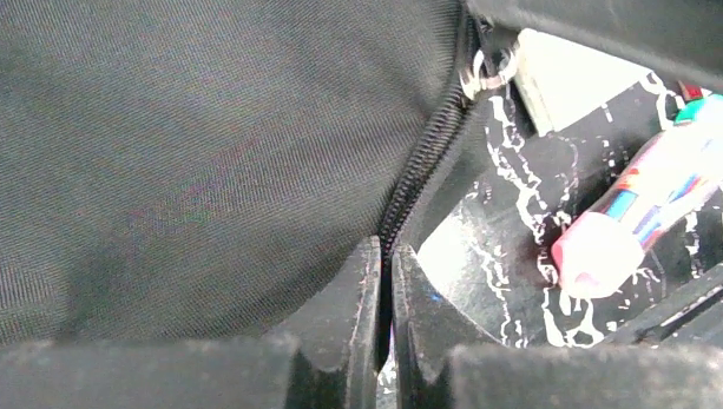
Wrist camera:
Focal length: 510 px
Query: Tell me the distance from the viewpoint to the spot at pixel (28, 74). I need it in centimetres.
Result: Close to 19.8 centimetres.
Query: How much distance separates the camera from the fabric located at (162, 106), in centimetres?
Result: Around 20.9 centimetres.
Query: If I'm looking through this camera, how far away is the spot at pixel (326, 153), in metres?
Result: That's 0.222 metres.
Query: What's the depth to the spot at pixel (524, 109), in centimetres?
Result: Close to 30.1 centimetres.
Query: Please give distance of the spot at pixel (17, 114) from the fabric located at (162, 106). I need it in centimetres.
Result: They're about 5.2 centimetres apart.
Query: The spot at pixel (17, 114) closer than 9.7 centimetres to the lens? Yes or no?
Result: No
